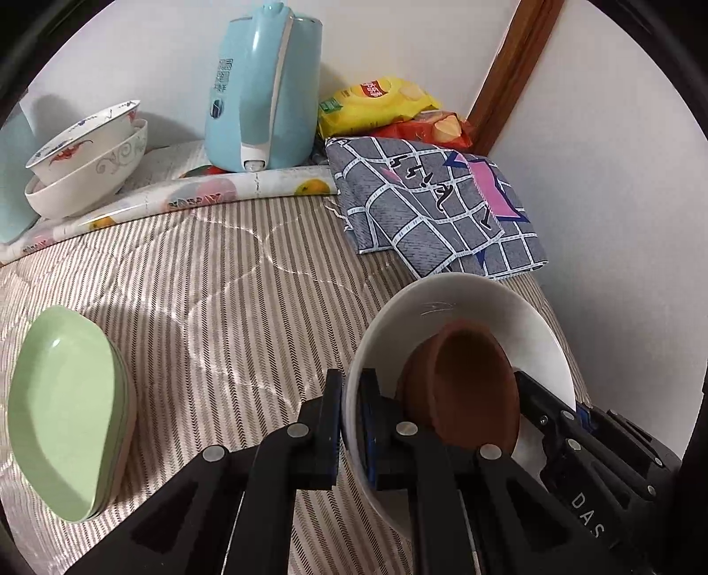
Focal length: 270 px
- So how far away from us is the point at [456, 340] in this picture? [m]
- 0.113 m.
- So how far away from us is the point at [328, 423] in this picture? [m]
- 0.081 m.
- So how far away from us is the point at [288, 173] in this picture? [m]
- 0.258 m.
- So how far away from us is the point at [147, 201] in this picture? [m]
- 0.207 m.
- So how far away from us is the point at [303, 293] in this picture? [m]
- 0.221 m.
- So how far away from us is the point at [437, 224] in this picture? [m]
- 0.238 m.
